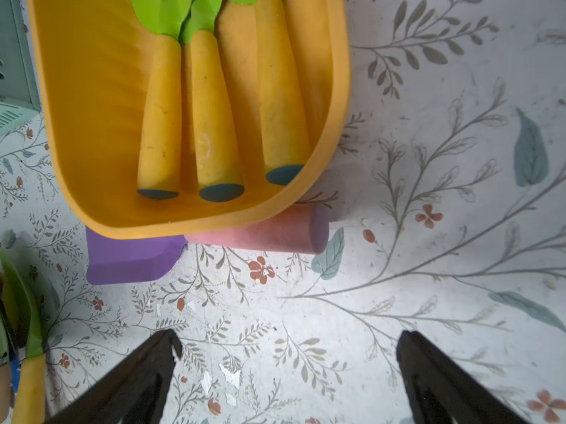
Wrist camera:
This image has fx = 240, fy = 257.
Which is the more faraway one, pixel (494,300) or the box at (81,110)?
=> the box at (81,110)
Which is the more faraway one, pixel (319,326) or pixel (421,43)?
=> pixel (319,326)
Is pixel (367,107) less than 24 cm out from the lens? (Y/N)
=> Y
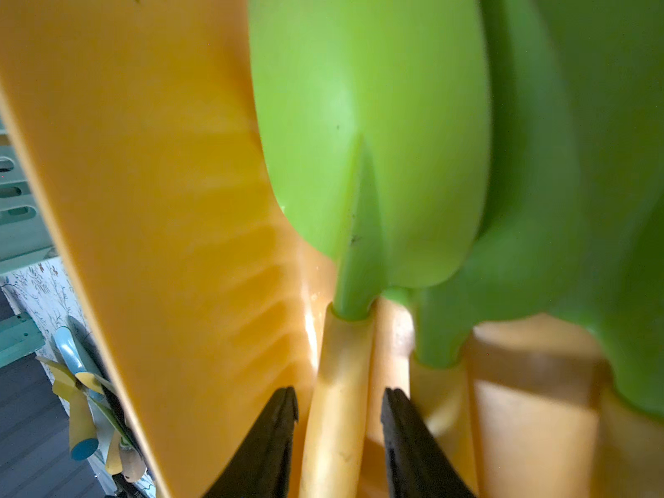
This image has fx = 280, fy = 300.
Which is the more faraway one, pixel (45,296) or pixel (157,402)?
=> pixel (45,296)
Is pixel (310,438) less than 22 cm out from the lens? (Y/N)
=> Y
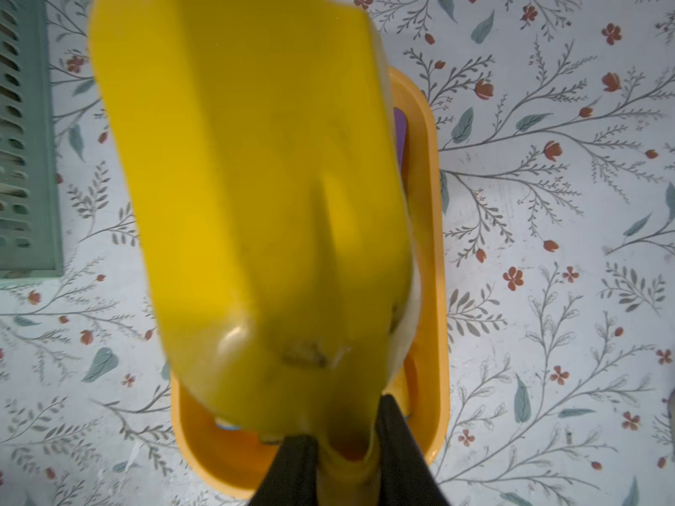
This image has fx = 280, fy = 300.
Which is the more faraway one, the shovel at (257,197) or the storage box at (434,263)?
=> the storage box
Is pixel (607,305) less than 10 cm out from the lens? (Y/N)
=> N
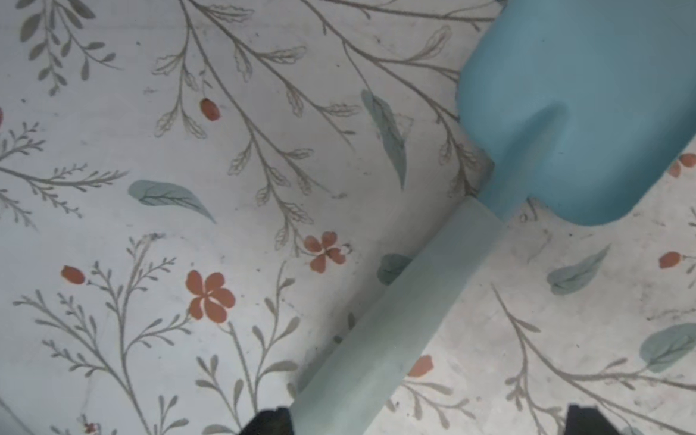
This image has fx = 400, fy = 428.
Which is the more faraway one, pixel (648,121) or the floral table at (87,191)?
=> the floral table at (87,191)
Is pixel (549,36) less than 17 cm out from the lens? (Y/N)
=> Y
